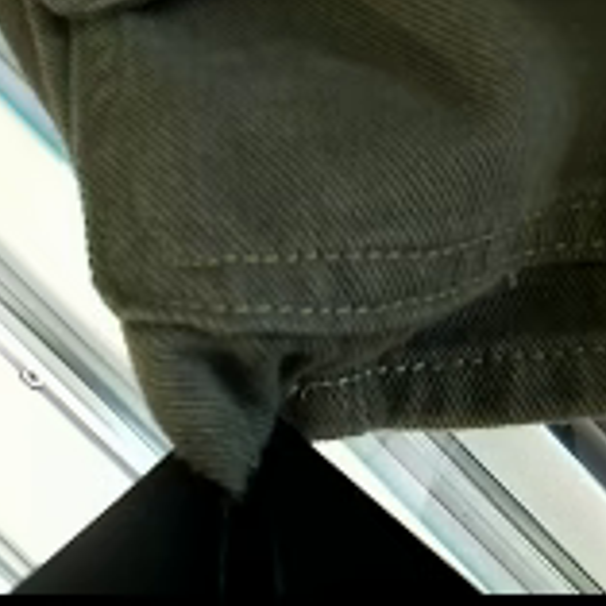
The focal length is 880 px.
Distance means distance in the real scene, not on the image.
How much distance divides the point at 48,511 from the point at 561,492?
197 mm

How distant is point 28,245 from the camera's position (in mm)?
275

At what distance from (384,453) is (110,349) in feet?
0.31

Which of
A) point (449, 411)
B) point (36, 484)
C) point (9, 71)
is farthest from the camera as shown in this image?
point (36, 484)

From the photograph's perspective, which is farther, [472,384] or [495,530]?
[495,530]

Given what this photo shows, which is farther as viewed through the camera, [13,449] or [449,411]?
[13,449]

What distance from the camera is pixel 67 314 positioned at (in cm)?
28.6

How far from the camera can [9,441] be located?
0.33 metres

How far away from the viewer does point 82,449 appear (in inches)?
12.34

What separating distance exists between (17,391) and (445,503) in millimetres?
151

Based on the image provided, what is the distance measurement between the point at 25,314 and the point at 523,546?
0.17 metres

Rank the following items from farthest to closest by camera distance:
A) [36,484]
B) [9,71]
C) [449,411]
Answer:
[36,484]
[9,71]
[449,411]

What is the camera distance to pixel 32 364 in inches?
11.62

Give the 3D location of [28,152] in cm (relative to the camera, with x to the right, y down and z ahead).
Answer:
(-8.1, -4.5, 25.6)

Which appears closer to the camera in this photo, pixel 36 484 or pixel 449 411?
pixel 449 411

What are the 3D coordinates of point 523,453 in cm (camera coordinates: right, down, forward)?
(6.1, 4.2, 25.4)

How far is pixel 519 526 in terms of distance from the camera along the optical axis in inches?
10.63

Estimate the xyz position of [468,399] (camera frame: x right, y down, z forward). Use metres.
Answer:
(0.030, 0.018, 0.165)

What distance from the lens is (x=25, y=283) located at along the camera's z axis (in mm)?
284

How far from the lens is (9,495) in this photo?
1.139 ft

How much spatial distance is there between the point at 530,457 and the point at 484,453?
0.01m

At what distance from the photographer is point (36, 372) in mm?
297

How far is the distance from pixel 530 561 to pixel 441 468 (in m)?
0.04
